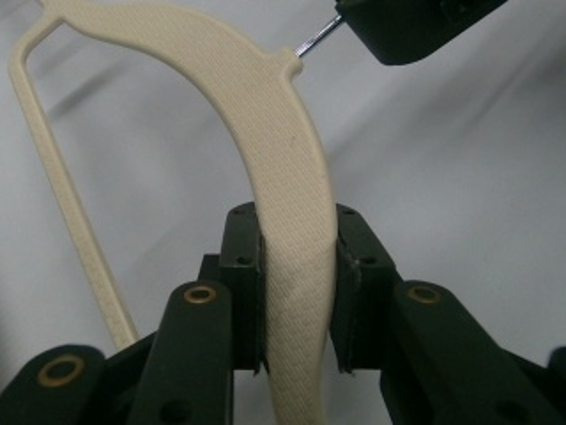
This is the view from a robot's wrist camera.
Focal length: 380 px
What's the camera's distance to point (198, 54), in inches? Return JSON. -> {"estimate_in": 3.4}
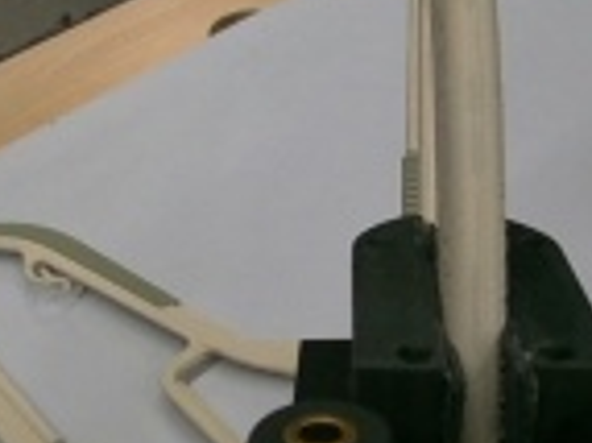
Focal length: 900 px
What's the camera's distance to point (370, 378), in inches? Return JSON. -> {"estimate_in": 3.1}
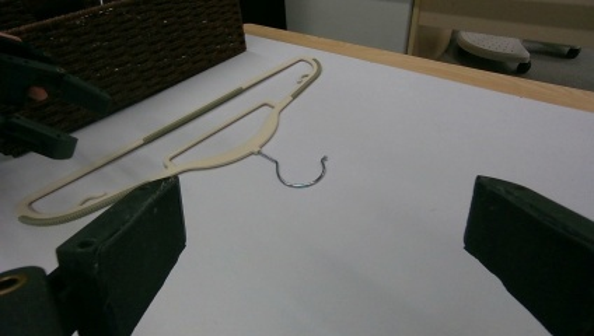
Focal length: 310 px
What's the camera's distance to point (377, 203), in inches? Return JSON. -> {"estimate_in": 10.2}
